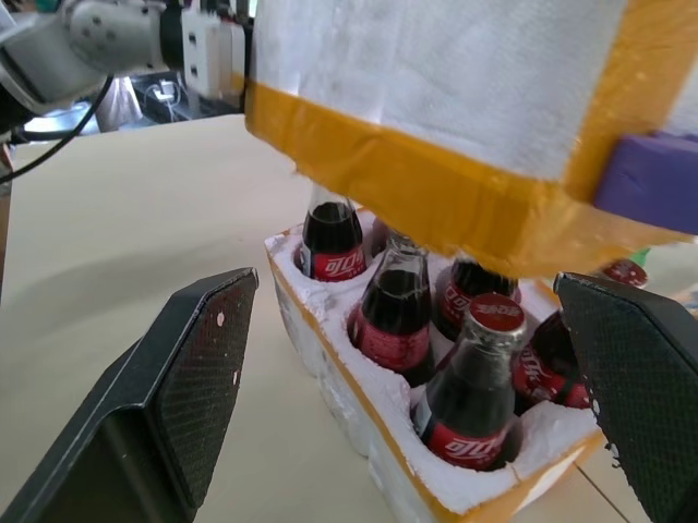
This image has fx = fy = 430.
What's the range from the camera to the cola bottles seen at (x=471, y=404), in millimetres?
214 millimetres from the camera.
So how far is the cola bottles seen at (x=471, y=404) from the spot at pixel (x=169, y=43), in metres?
Looks like 0.301 metres.
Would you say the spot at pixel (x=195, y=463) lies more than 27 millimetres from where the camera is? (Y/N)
Y
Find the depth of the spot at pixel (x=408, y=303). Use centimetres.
I'd estimate 26.3 centimetres.
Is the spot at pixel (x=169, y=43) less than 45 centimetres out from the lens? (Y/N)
Y
